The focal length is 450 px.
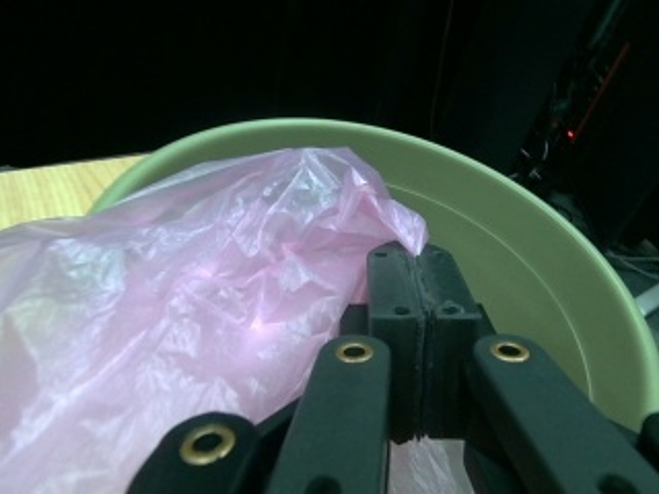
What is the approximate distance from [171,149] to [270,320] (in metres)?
0.107

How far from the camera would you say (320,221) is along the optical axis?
0.482 ft

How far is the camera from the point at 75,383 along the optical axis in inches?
4.14

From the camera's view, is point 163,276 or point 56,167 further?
point 56,167

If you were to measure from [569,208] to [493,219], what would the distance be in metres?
1.955

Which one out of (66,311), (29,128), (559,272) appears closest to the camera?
(66,311)

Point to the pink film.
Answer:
(169, 299)

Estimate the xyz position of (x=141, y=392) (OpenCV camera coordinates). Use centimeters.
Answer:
(-4.2, 3.3, 10.5)

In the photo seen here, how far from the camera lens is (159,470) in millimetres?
56

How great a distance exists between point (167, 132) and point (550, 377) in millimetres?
1438

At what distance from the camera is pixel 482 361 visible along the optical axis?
6.9cm

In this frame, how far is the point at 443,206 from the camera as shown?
0.853 feet

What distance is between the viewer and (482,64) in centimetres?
141.0

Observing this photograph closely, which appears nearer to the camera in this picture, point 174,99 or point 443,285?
point 443,285

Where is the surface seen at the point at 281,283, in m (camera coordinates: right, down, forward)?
(-0.014, 0.011, 0.137)

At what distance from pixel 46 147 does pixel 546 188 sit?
1.856 metres

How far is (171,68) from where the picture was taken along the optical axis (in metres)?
1.253

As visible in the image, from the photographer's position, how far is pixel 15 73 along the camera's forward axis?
110.9 centimetres
